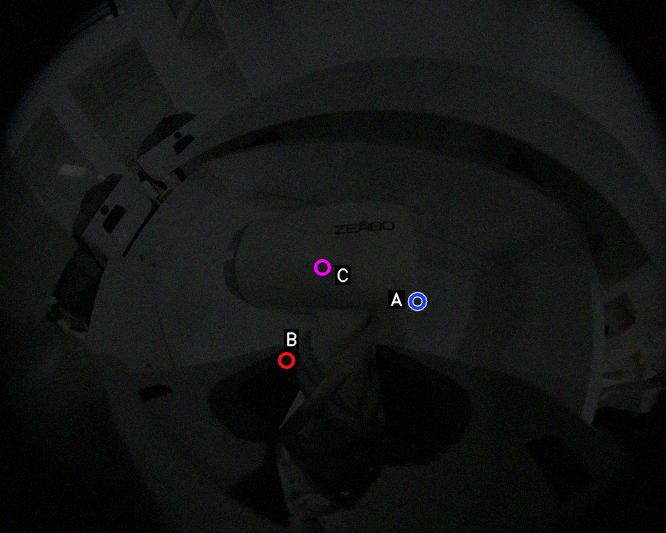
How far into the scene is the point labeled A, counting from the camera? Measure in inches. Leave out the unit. 4.7
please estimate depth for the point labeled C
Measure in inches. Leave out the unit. 3.5
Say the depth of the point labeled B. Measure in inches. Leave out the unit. 3.2
